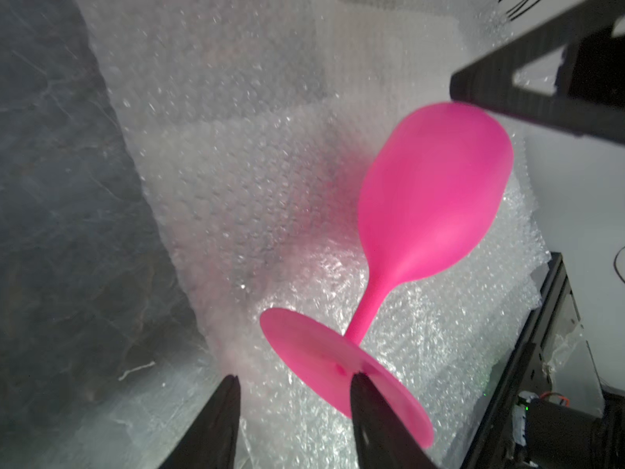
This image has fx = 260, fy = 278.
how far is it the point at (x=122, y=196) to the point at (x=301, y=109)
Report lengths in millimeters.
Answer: 121 mm.
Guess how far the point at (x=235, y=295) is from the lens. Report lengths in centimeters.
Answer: 14.3 cm.
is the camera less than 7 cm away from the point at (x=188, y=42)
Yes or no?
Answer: No.
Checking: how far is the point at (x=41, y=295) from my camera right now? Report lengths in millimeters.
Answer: 98 mm.
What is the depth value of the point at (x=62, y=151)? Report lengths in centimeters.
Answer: 10.6 cm.
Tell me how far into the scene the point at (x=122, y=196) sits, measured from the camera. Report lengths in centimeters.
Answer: 11.7 cm.
